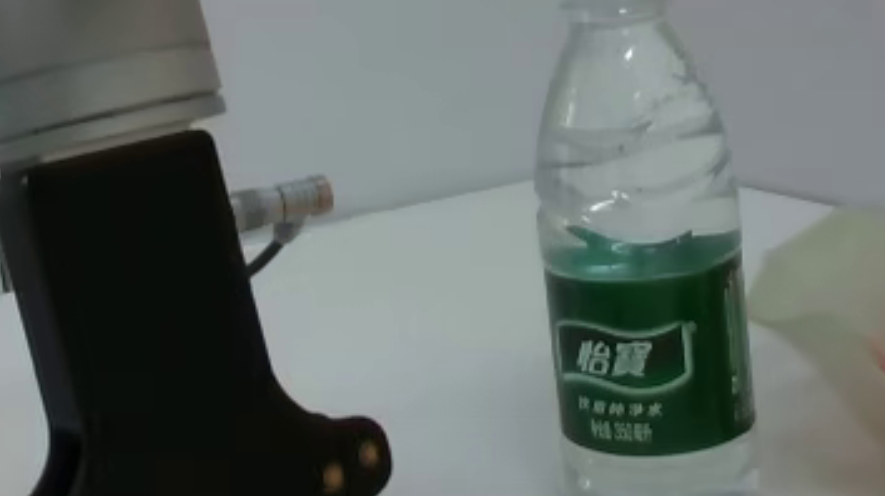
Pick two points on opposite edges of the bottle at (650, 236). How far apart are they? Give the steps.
Actual span ≈ 5.6 cm
Edges: (543, 244), (738, 230)
Apparent span = √((738 - 543)² + (244 - 230)²) = 196 px
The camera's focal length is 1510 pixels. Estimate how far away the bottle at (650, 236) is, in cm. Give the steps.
Distance = focal length × actual span / apparent span = 1510 × 5.6 / 196 = 43.1 cm
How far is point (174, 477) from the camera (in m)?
0.297
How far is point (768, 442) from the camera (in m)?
0.518
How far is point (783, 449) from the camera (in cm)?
51.1
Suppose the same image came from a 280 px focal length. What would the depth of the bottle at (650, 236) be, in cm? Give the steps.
Distance = focal length × actual span / apparent span = 280 × 5.6 / 196 = 8.0 cm
